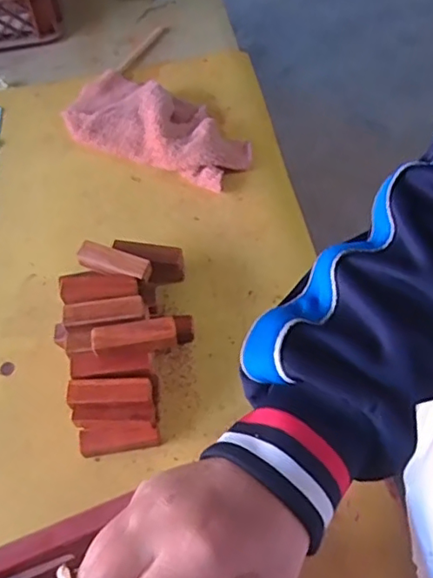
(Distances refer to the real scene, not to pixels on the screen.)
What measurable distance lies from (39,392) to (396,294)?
421mm

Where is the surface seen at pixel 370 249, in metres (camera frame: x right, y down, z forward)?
(0.087, -0.022, 0.327)

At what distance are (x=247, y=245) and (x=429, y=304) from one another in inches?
15.49

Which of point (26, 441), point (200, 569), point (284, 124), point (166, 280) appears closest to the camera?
point (200, 569)

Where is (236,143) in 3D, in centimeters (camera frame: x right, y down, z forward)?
(2.5, -18.6, 73.3)

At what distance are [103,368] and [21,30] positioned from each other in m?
0.588

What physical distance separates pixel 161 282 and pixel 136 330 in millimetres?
134

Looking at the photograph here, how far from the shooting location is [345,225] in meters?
1.412

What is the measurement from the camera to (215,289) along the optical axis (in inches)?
25.52

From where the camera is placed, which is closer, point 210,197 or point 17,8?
point 210,197

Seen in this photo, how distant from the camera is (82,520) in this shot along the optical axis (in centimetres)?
36.4

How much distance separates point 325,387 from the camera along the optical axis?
0.268m

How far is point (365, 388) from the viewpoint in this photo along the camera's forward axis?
0.882ft

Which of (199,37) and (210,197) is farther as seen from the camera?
(199,37)

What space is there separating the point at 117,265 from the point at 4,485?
244 millimetres

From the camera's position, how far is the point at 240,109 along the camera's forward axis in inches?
30.69

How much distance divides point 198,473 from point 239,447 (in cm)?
2.3

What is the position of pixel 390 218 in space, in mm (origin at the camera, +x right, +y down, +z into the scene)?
(98, -39, 325)

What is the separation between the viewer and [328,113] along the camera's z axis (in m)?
1.805

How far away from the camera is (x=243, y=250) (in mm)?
669

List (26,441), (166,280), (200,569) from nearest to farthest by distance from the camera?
(200,569) → (26,441) → (166,280)

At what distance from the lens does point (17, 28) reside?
84.6cm
